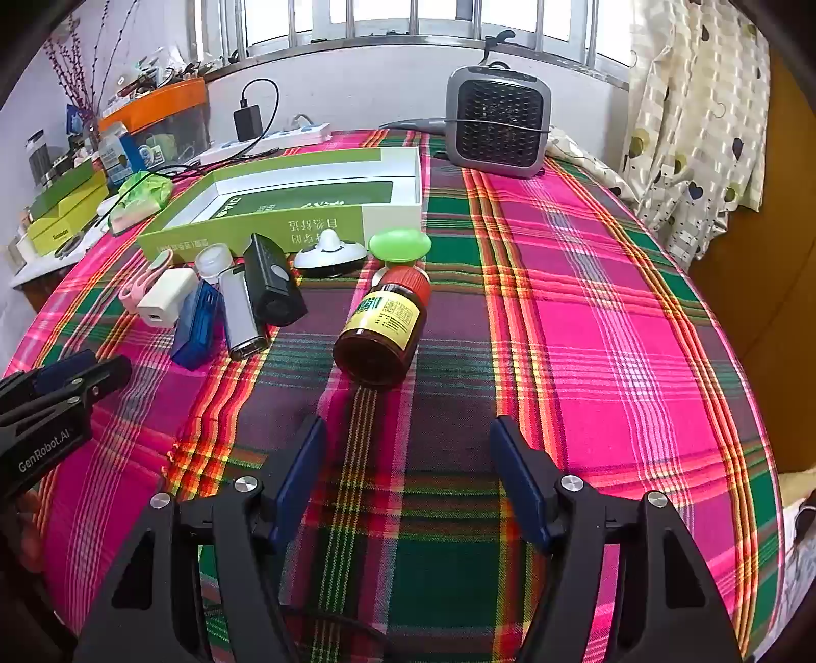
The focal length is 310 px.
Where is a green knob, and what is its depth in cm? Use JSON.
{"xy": [401, 245], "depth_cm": 15.8}
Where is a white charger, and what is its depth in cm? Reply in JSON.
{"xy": [159, 307], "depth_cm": 14.8}
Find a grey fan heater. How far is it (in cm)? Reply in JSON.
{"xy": [494, 127], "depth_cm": 27.2}
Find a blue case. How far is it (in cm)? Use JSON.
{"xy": [191, 348], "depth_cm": 13.2}
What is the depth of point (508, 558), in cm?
8.9
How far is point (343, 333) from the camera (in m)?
0.119
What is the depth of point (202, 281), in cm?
15.8
